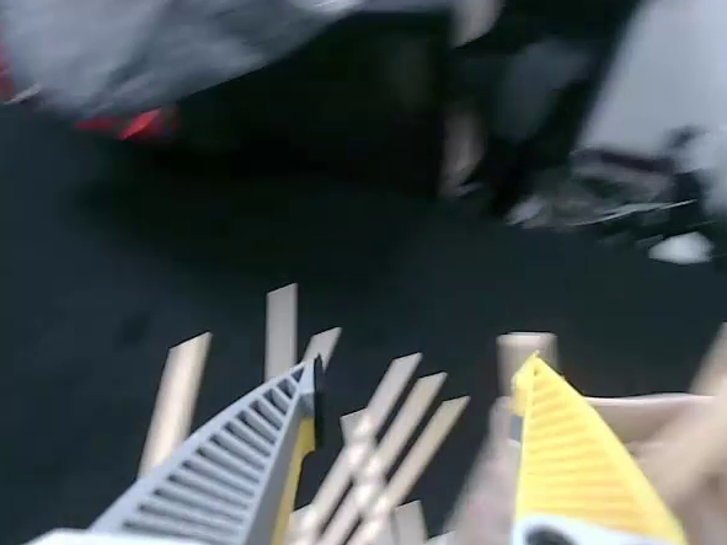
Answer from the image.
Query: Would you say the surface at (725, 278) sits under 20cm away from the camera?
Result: No
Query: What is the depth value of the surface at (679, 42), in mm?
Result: 1405mm
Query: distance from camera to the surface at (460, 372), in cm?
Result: 37.7cm
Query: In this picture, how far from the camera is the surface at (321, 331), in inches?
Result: 15.1in
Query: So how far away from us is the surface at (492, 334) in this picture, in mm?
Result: 402mm
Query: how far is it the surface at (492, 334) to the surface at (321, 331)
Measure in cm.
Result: 12.2cm
